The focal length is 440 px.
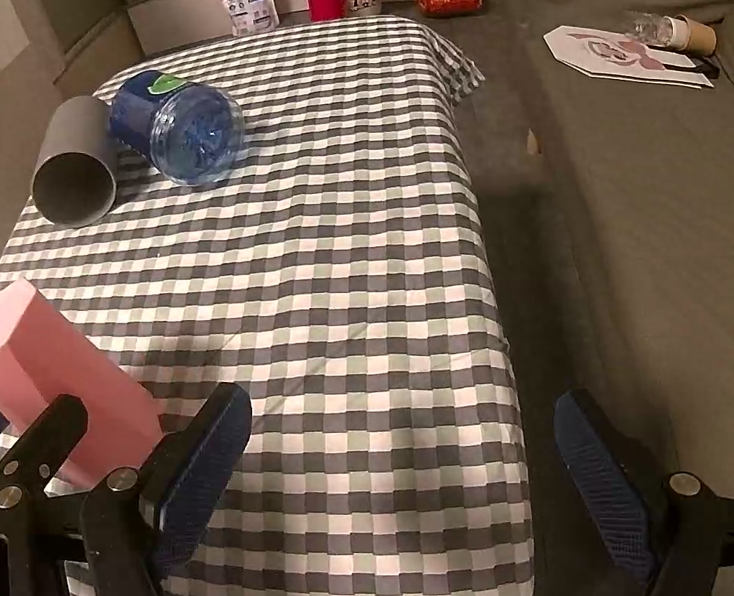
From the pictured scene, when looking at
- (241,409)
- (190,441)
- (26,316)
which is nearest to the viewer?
(190,441)

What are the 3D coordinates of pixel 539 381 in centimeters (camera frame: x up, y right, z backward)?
(-13.6, 27.1, -65.7)

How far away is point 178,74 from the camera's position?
1.309 feet

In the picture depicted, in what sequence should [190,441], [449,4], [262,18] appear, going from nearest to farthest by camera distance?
[190,441]
[449,4]
[262,18]

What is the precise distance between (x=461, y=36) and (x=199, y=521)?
1.577m

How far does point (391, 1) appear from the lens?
1476 mm

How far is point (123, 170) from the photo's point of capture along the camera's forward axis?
1.061ft

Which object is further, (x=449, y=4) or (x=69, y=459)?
(x=449, y=4)

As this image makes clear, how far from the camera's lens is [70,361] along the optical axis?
148 millimetres

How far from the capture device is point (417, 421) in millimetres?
193

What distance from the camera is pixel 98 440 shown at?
16.0 cm

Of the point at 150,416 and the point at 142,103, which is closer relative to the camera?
the point at 150,416

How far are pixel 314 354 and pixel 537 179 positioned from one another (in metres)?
0.828

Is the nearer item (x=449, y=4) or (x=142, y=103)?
(x=142, y=103)

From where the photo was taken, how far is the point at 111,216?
29.7 centimetres

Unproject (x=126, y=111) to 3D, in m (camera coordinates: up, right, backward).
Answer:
(0.133, -0.182, -0.273)

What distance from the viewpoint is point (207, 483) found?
0.086 metres

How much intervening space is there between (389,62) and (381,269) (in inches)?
8.66

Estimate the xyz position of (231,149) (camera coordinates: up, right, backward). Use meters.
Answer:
(0.103, -0.097, -0.291)

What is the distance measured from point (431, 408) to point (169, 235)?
0.204 meters

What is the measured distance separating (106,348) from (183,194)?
0.123 metres

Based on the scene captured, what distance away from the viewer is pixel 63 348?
0.478ft

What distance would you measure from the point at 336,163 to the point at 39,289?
9.69 inches
